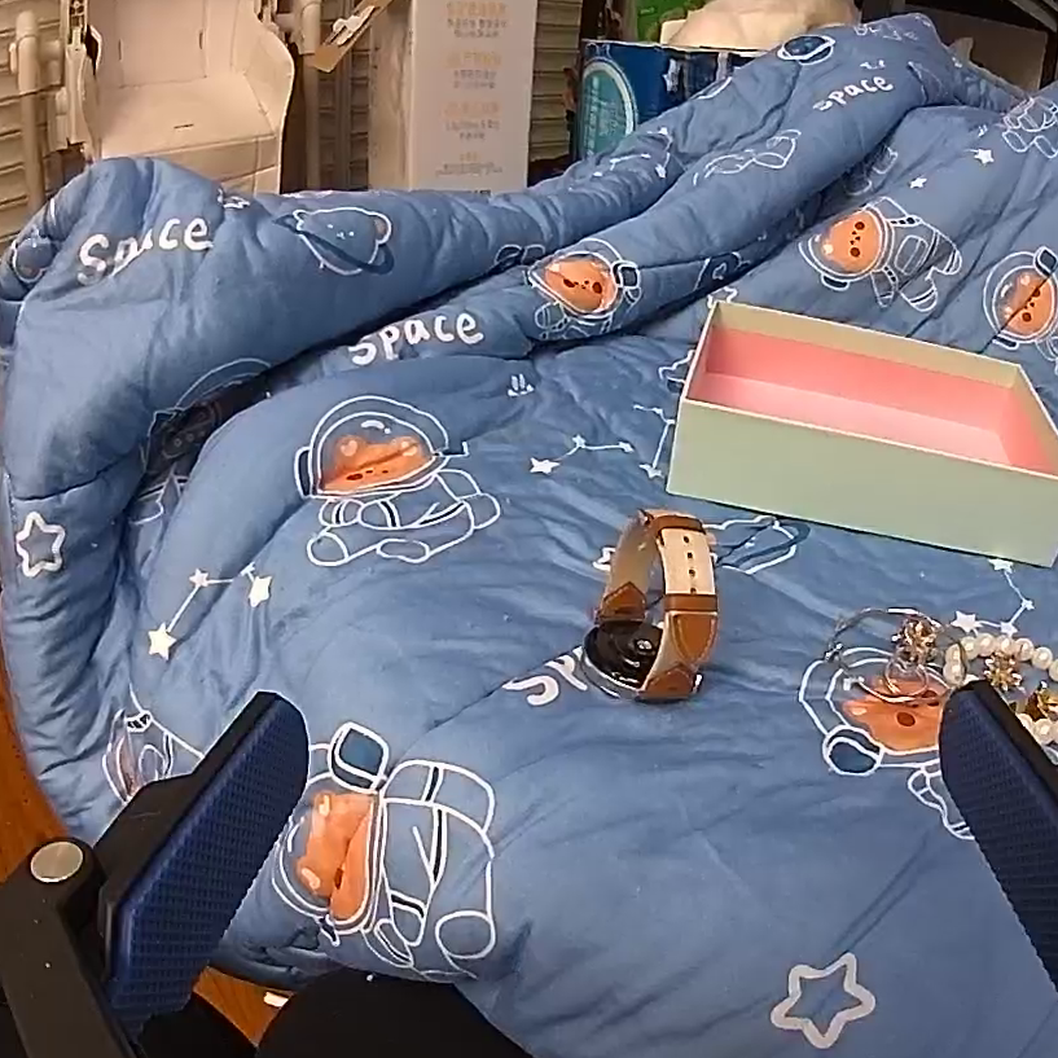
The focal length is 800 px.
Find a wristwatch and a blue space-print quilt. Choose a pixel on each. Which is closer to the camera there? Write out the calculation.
Wristwatch: pixel (630, 666), depth: about 26.1 cm
Blue space-print quilt: pixel (320, 450), depth: about 32.9 cm
Comparison: 26.1 < 32.9
Closer: wristwatch
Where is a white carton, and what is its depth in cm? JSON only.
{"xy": [450, 57], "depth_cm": 62.4}
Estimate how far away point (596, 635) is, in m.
0.273
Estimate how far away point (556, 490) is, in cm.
35.1
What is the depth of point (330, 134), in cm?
130.5
